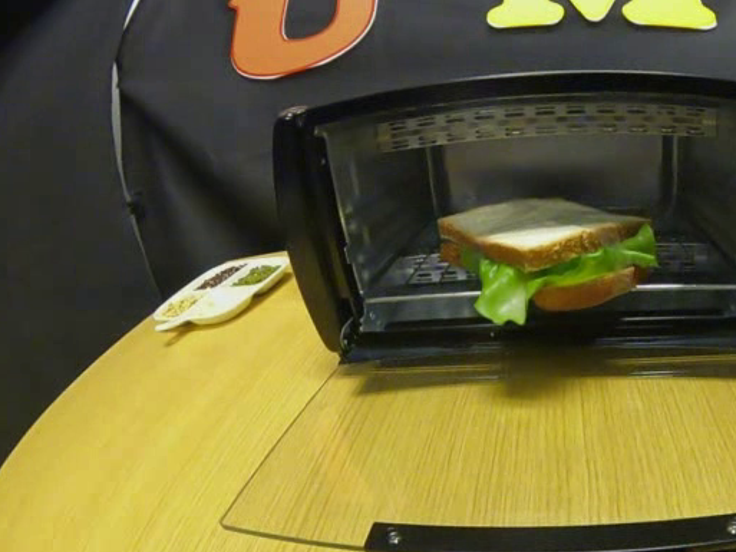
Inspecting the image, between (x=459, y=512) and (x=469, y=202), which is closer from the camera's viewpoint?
(x=459, y=512)

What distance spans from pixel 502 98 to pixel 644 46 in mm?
489

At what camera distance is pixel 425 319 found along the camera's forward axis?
291mm

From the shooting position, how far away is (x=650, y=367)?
23.0 cm

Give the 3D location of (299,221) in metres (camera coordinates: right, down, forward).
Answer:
(-0.044, -0.038, 0.278)

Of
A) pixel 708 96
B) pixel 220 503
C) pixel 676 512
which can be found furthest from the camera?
pixel 220 503

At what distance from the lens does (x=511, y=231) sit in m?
0.253

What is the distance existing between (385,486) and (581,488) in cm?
9.7

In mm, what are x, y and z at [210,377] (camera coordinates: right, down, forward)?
(-146, 87, 383)

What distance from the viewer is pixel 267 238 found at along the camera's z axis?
2.524ft

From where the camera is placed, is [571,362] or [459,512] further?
[571,362]

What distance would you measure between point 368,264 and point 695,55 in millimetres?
575

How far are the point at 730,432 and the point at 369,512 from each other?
0.190 meters

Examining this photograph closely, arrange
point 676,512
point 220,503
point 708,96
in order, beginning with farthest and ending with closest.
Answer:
point 220,503 > point 708,96 > point 676,512

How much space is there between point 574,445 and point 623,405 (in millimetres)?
43

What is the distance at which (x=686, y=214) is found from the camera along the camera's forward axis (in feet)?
1.045

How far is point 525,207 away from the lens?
0.295 meters

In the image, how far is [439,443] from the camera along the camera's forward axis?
8.85 inches

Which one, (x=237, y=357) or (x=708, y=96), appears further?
(x=237, y=357)

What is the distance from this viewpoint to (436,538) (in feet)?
0.437

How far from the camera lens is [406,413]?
0.259 metres

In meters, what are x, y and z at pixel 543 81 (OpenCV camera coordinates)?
(0.074, -0.117, 0.205)

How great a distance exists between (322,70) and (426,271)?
20.00 inches
